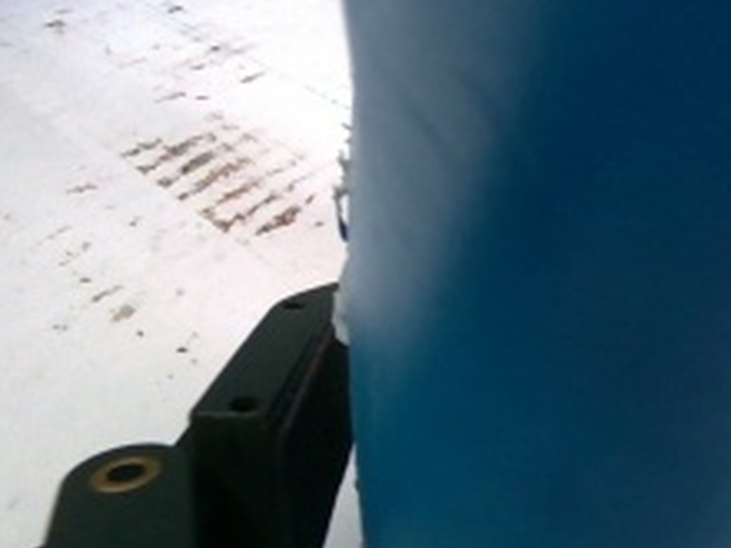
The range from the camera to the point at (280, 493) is 0.07m.
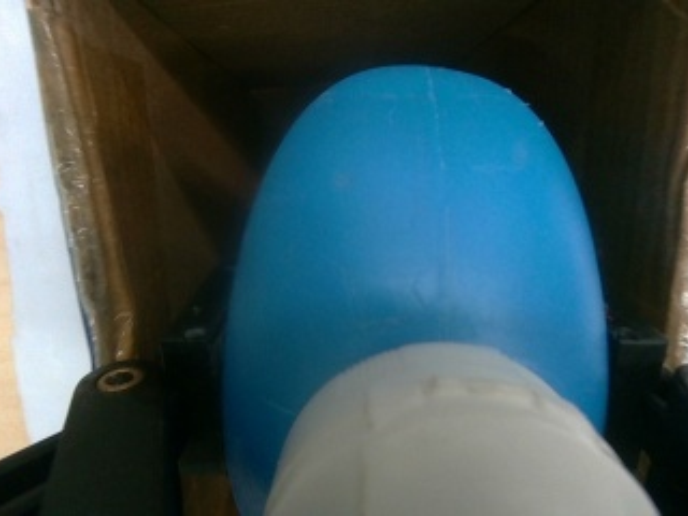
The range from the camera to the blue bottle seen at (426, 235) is 0.06m.
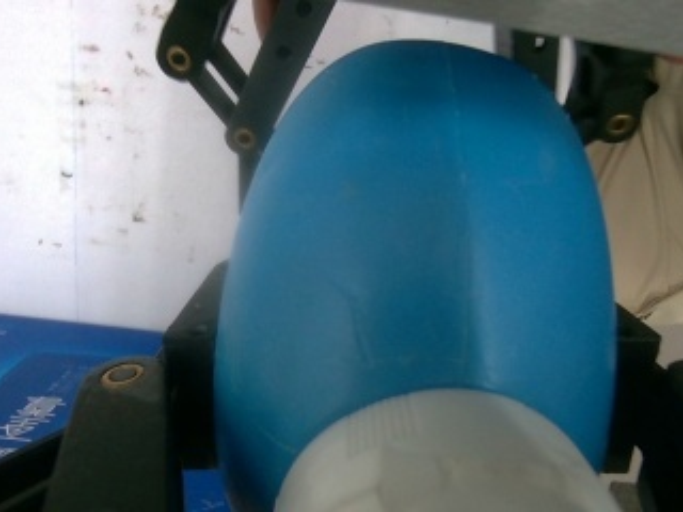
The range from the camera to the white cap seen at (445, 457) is 0.05m.
